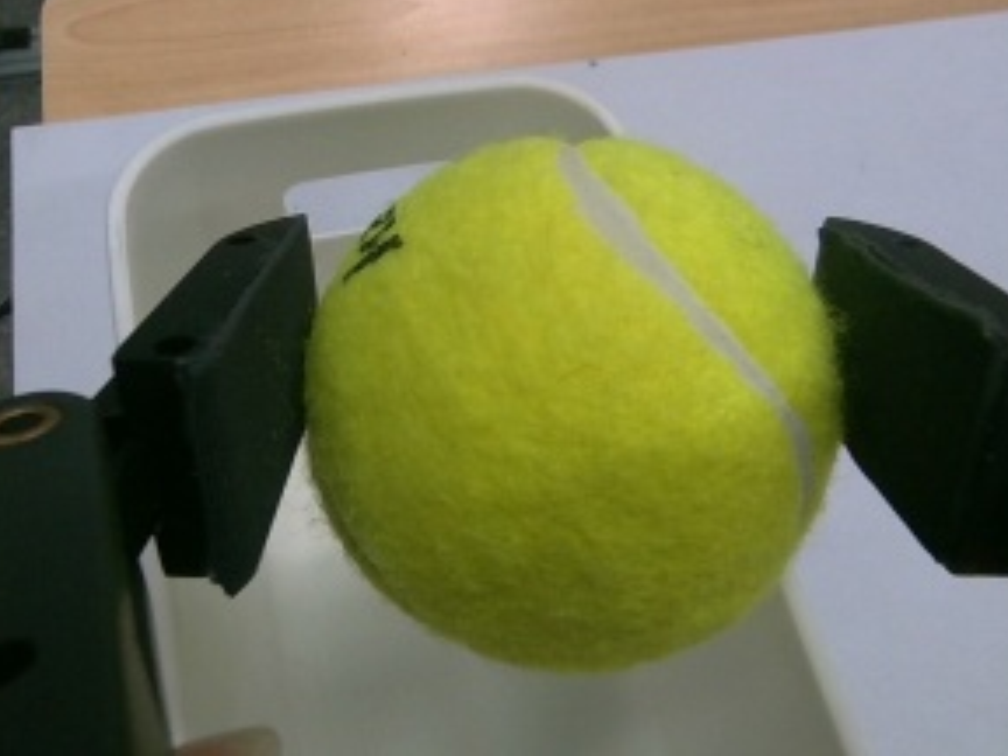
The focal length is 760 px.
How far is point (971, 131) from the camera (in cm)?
29.9
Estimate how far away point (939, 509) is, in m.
0.079
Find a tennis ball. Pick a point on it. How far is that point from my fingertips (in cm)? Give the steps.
Where the fingertips would meet: pixel (547, 303), depth ≈ 10.8 cm
Tennis ball: pixel (572, 383), depth ≈ 6.6 cm
Forward = object depth − fingertip depth = 6.6 − 10.8 = -4.2 cm
Right of the fingertips ≈ 0.0 cm
Down from the fingertips ≈ 0.9 cm
Distance = √(forward² + right² + down²) = √((-4.2)² + 0.0² + 0.9²) = 4.3 cm
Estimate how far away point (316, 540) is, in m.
0.201
